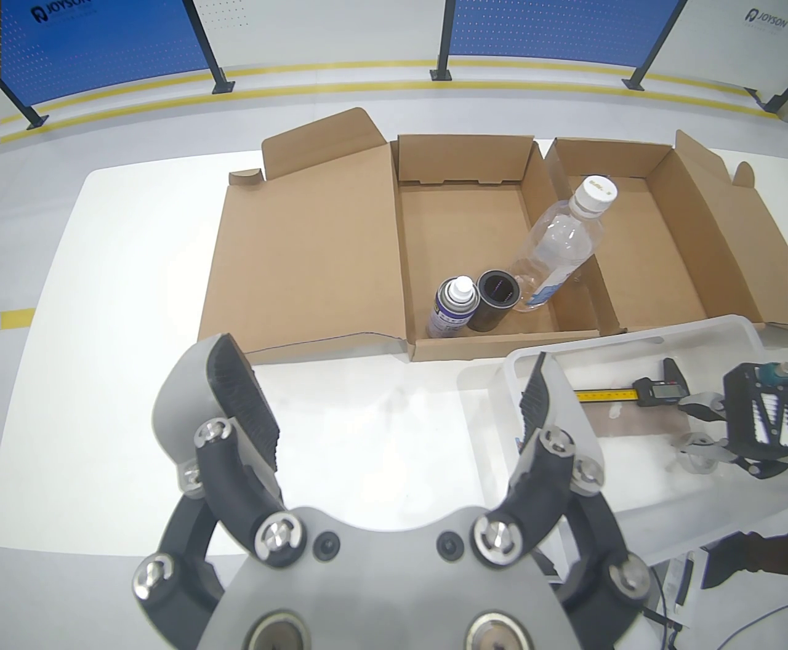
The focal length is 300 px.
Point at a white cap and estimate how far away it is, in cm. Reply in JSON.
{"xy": [595, 195], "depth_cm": 23.5}
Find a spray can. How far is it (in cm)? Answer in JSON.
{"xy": [458, 294], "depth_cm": 28.9}
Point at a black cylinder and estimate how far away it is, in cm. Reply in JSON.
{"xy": [499, 290], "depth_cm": 34.3}
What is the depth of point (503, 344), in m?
0.32
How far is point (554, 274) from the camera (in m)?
0.31
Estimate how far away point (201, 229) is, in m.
0.44
